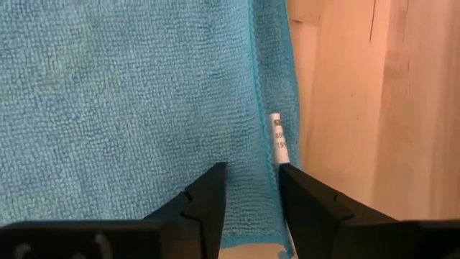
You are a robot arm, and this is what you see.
Prompt: Tell me the gap between the fingertips and the teal-turquoise microfiber towel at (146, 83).
Response: Approximately 6.4 cm

Prompt: find the forward offset of the small white label from the fingertips along the tool axis
Response: Approximately 0.7 cm

Prompt: Relative to my gripper, is the small white label on the left or the right?
Response: Right

